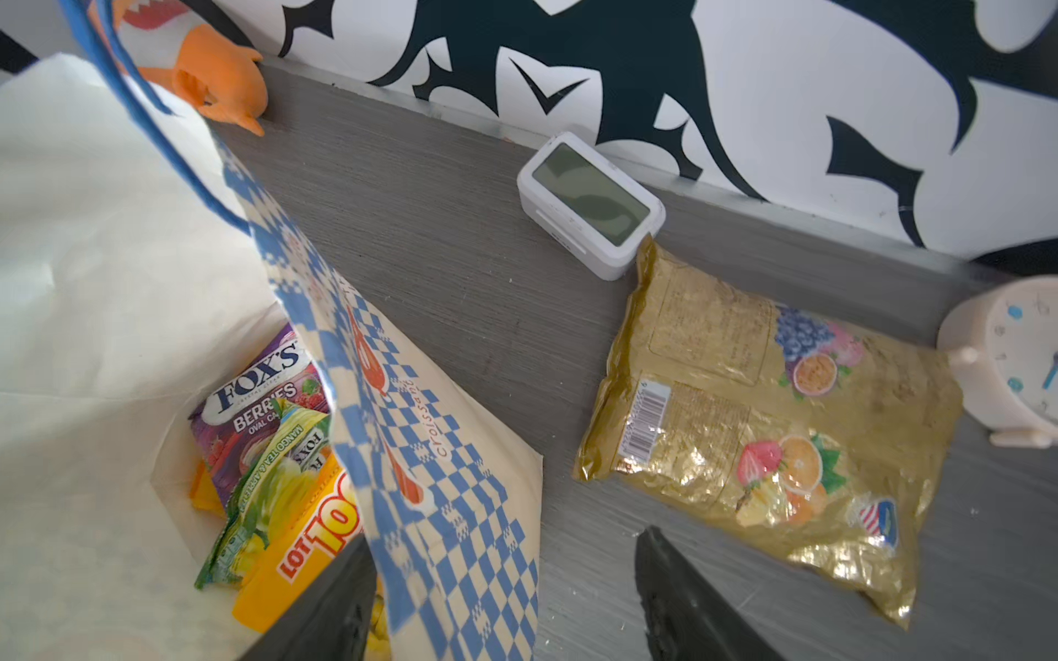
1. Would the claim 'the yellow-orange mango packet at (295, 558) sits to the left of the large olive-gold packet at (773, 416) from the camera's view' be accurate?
yes
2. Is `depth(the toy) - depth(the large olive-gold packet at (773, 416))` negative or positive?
positive
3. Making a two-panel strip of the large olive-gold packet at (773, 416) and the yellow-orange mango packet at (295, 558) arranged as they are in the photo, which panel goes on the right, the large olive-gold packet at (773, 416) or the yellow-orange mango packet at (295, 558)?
the large olive-gold packet
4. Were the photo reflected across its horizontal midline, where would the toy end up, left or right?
left
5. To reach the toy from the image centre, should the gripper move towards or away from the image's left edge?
towards
